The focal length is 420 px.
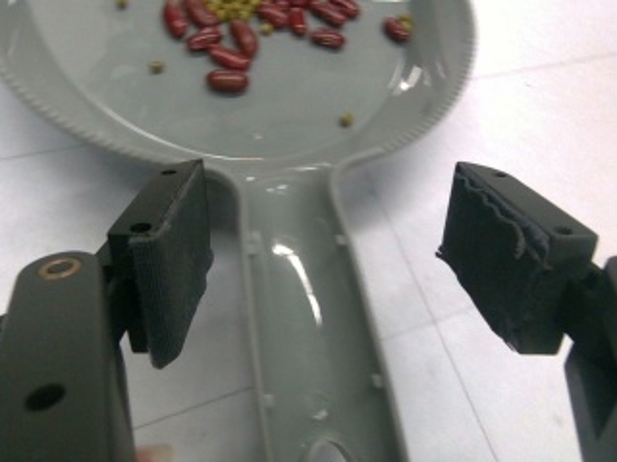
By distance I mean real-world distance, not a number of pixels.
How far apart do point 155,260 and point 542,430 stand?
5.02 inches

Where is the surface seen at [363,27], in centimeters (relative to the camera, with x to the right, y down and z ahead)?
(2.5, -9.1, 18.8)

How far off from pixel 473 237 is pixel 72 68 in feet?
0.494

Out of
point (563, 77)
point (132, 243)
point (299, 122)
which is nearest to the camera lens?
point (132, 243)

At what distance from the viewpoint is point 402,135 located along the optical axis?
16.5 centimetres

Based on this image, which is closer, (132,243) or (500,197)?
(132,243)

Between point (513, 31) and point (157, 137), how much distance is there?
0.579ft

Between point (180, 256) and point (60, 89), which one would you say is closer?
point (180, 256)

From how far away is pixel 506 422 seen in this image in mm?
128

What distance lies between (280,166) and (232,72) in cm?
4.4

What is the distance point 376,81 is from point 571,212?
0.094 meters

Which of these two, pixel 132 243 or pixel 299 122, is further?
pixel 299 122

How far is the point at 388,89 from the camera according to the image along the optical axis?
0.576 feet

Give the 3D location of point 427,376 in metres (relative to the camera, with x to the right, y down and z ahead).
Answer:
(0.037, 0.045, 0.129)

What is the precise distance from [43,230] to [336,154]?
101mm

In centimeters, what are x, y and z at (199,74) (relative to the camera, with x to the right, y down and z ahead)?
(-4.3, -6.1, 16.2)

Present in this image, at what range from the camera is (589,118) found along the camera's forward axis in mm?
189

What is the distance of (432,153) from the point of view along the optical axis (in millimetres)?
166

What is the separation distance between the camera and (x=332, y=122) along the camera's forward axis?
0.539 feet

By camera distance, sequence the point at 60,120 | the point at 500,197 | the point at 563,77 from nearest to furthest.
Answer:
the point at 500,197 < the point at 60,120 < the point at 563,77

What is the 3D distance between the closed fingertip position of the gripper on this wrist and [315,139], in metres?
0.060

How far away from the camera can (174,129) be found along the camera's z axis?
15.0 cm

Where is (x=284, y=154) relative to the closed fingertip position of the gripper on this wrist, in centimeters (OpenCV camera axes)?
(-1.2, -2.3, 4.7)

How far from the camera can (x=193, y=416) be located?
0.373ft

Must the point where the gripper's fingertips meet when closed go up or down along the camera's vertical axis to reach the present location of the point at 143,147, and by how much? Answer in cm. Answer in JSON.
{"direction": "up", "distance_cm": 2.5}

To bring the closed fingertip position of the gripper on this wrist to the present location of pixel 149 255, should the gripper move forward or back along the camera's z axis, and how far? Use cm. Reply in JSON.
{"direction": "back", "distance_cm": 3.9}

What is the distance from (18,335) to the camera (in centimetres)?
5.2
